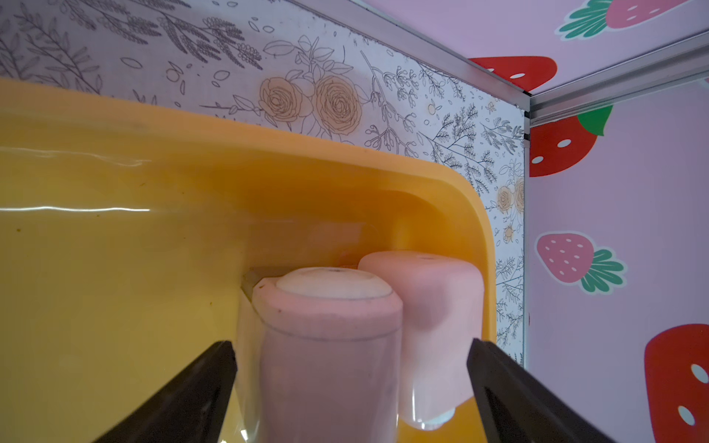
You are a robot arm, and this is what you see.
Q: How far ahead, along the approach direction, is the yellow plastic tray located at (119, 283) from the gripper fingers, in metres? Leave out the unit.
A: 0.028
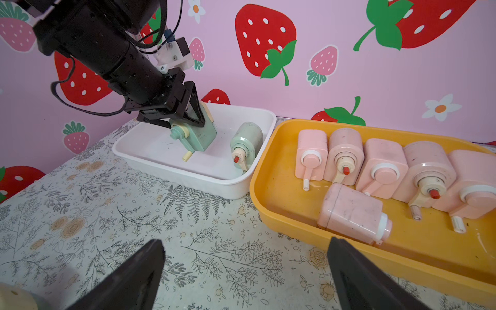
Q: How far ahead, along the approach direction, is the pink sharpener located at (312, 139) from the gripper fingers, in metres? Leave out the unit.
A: 0.242
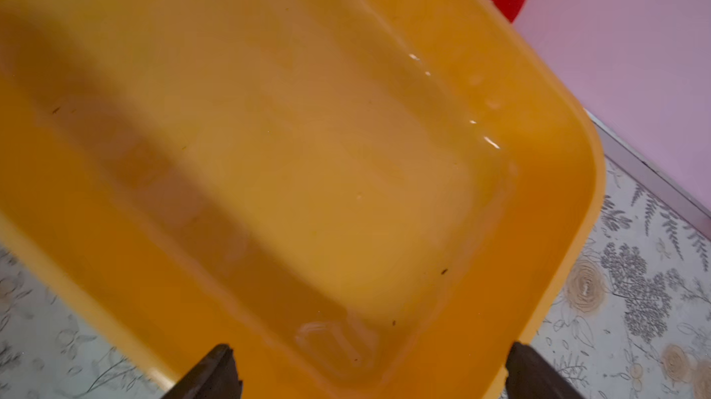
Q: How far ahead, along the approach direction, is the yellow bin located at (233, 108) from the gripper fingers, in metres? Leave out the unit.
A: 0.154
